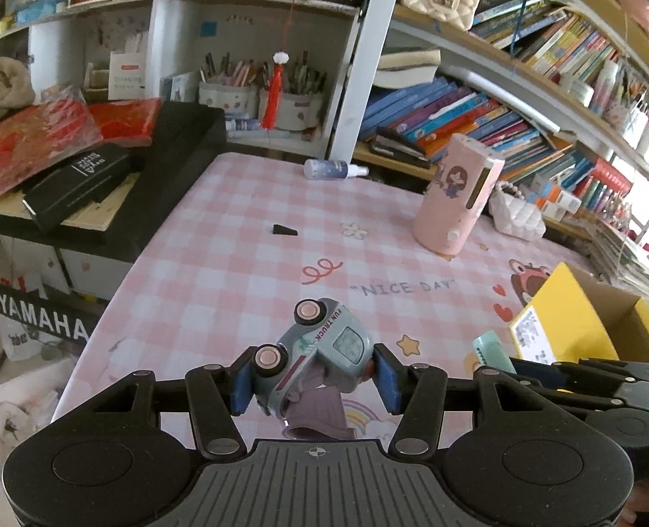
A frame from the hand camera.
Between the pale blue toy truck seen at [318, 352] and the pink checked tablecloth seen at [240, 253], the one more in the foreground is the pale blue toy truck.
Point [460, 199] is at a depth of 0.390 m.
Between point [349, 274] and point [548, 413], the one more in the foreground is point [548, 413].
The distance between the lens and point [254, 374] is 0.118 m.
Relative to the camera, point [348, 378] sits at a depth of 0.124 m.
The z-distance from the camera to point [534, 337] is 0.309 m.
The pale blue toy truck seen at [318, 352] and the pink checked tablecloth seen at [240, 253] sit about 0.248 m from each other.
